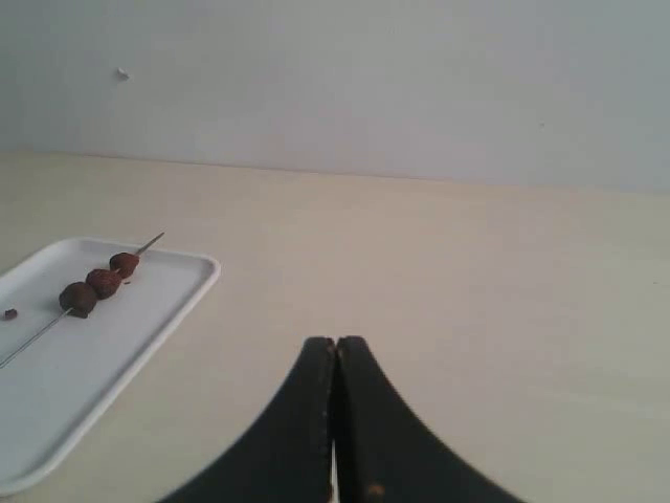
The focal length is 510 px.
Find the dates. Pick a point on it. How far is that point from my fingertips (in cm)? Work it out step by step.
Where the fingertips would meet: pixel (331, 369), depth ≈ 12.0 cm
Dates: pixel (101, 284), depth ≈ 45.7 cm
Forward = object depth - fingertip depth = 45.7 - 12.0 = 33.7 cm
Right of the fingertips ≈ -20.4 cm
Down from the fingertips ≈ 1.4 cm
Total distance = √(forward² + right² + down²) = √(33.7² + (-20.4)² + 1.4²) = 39.4 cm
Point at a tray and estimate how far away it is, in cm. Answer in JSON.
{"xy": [158, 315], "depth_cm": 44.3}
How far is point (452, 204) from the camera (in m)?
0.623
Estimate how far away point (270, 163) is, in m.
0.726
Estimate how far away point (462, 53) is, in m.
0.586
